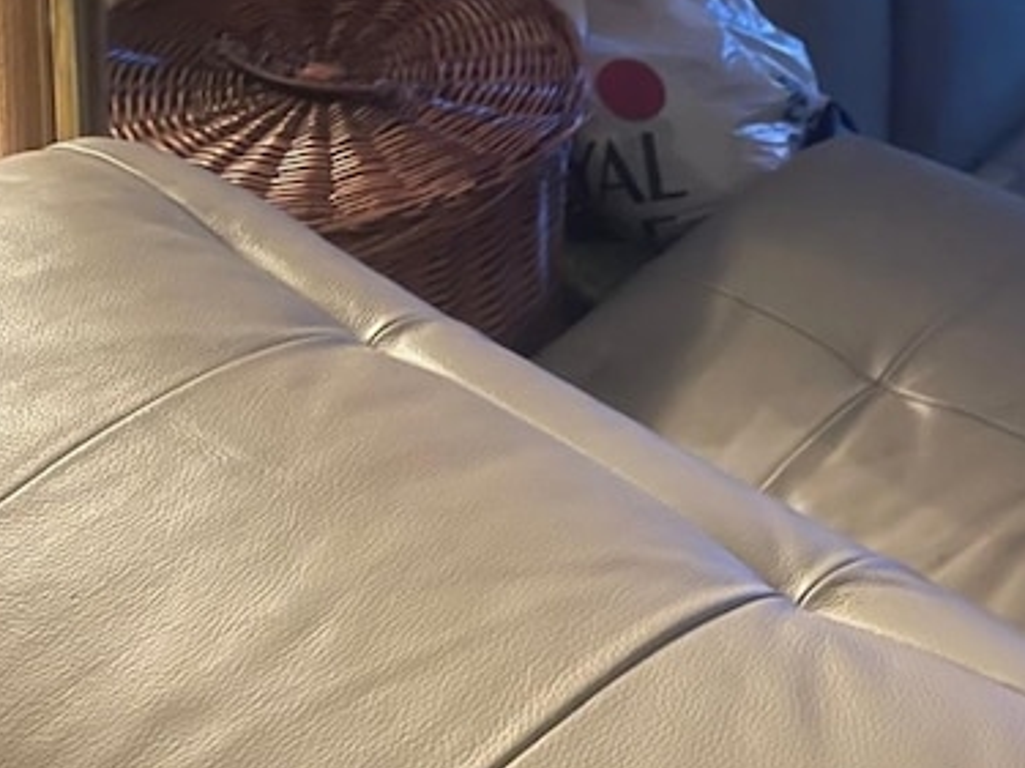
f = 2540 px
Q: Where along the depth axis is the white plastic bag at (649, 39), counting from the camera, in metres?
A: Approximately 2.168 m.
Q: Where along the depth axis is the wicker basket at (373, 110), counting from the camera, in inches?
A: Approximately 76.2 in.
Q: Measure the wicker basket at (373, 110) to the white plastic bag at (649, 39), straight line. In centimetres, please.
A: Approximately 32.8 cm.
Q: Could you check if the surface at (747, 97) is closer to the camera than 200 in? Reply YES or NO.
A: YES.
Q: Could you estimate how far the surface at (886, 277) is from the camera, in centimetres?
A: Approximately 186.2 cm.
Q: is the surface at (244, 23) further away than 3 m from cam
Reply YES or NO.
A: NO.
